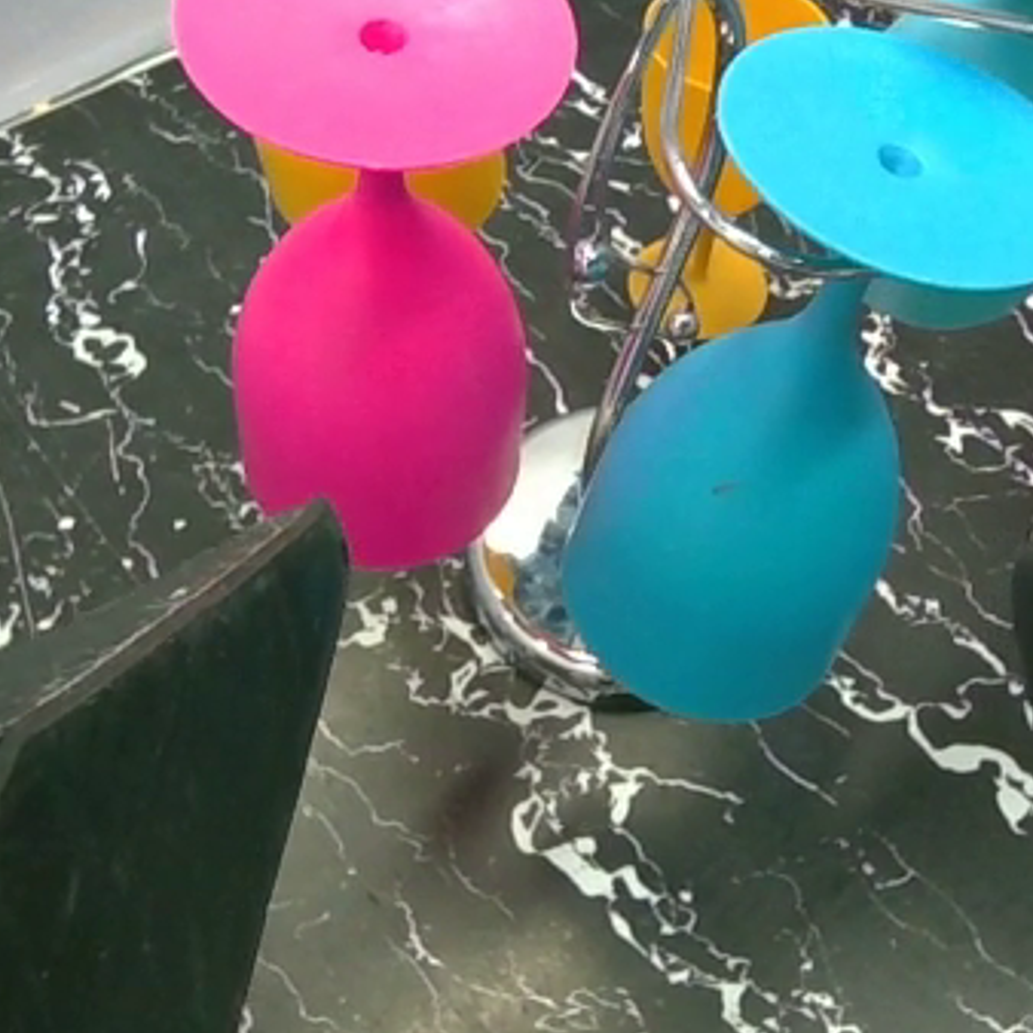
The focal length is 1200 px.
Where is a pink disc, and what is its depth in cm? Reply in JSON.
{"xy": [359, 25], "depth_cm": 23.2}
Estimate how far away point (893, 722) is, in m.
0.506
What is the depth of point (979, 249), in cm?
21.2
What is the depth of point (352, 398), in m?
0.289
